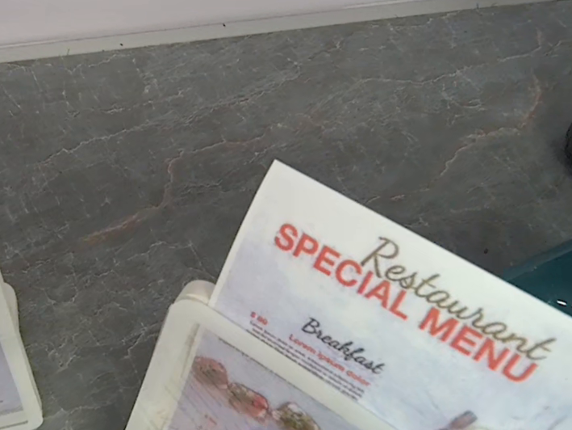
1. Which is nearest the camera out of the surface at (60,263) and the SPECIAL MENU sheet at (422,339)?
The SPECIAL MENU sheet at (422,339).
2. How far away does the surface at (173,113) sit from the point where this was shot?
~19.9 in.
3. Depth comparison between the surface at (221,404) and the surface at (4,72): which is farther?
The surface at (4,72).
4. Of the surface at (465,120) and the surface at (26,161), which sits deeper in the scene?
The surface at (465,120).
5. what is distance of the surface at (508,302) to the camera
~6.6 in.
